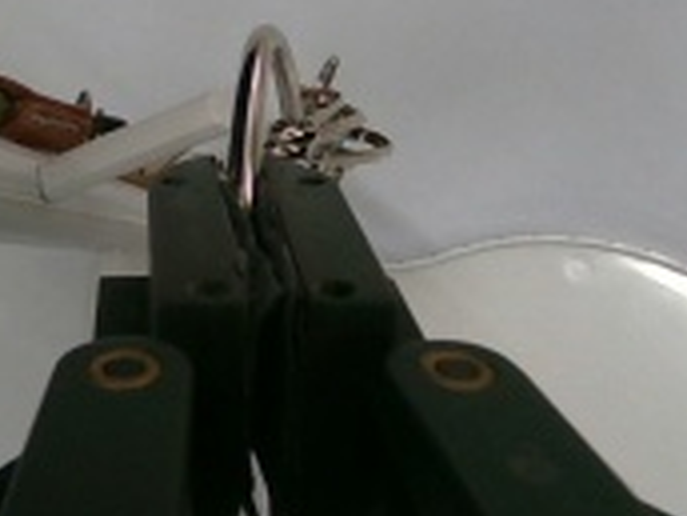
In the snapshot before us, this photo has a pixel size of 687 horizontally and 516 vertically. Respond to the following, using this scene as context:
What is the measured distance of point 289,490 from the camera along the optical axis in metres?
0.086

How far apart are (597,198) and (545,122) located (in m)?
0.028

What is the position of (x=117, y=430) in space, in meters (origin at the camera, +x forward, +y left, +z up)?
(0.064, 0.017, -0.013)

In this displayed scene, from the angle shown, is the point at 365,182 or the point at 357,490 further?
the point at 365,182

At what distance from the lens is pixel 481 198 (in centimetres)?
28.7

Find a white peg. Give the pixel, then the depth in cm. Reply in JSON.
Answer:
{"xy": [133, 146], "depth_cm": 12.6}

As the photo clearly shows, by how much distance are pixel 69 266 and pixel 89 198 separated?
13.1cm

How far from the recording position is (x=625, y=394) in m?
0.272

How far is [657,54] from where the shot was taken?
0.283 metres

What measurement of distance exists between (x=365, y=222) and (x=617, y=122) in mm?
81

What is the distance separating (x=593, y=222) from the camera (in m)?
0.284

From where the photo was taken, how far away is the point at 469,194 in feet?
0.942

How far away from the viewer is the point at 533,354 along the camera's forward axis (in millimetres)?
275

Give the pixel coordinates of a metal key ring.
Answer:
[257, 82]

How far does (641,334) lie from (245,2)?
0.161 metres

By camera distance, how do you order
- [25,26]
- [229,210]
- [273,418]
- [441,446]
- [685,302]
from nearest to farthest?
[441,446], [273,418], [229,210], [685,302], [25,26]

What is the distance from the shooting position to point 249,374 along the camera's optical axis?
8.3cm

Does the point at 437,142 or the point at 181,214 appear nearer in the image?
the point at 181,214

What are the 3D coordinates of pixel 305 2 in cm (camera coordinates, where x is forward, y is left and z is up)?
(29.3, 1.3, 8.7)
